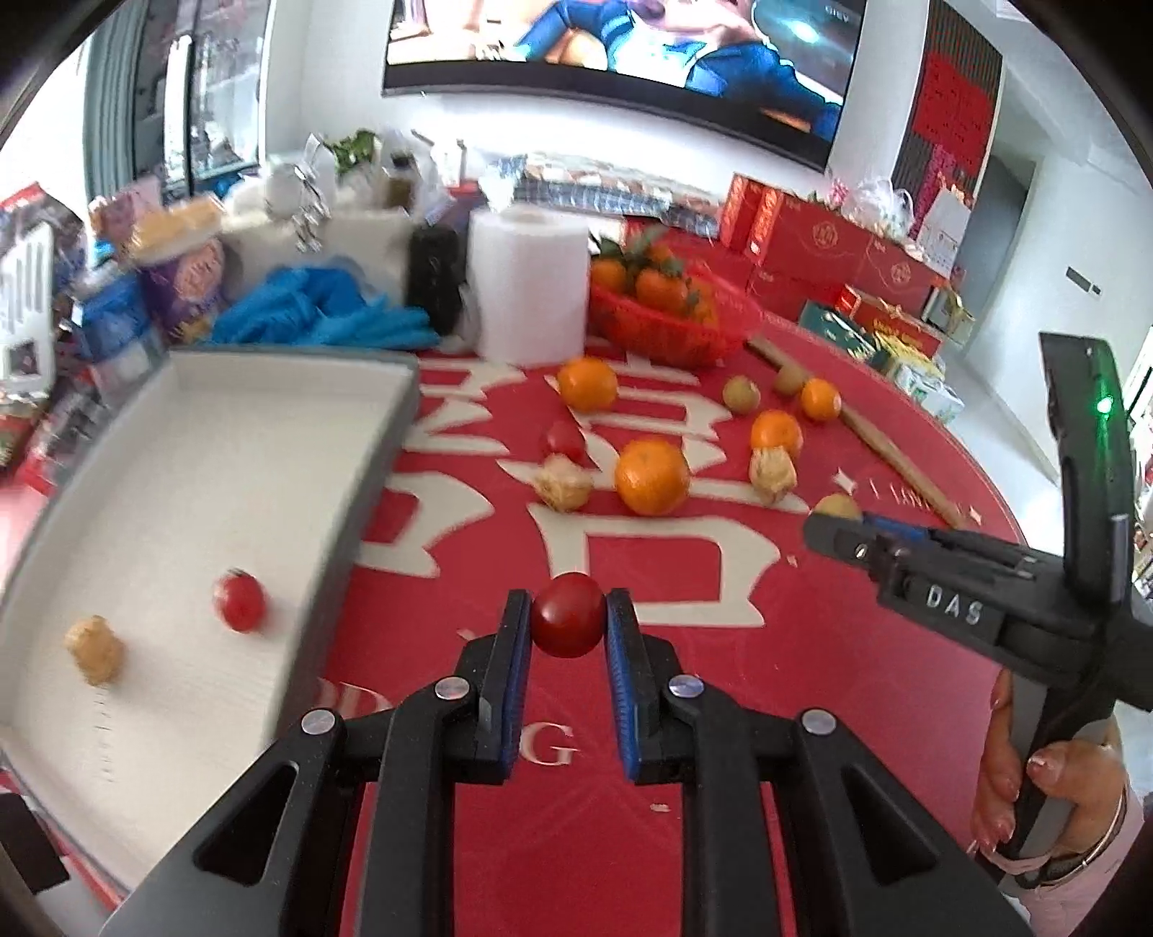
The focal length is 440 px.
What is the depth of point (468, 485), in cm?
22.0
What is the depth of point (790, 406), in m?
0.330
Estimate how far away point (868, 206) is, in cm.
107.7
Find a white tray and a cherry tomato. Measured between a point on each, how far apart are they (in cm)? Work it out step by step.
White tray: at (215, 461), depth ≈ 19.7 cm
Cherry tomato: at (568, 623), depth ≈ 10.3 cm
Difference in the image plane ≈ 20.9 cm
Depth difference = 19.7 - 10.3 = 9.4 cm
Straight-line distance = sqrt(difference in the image plane^2 + depth difference^2) = sqrt(20.9^2 + 9.4^2) = 22.9 cm
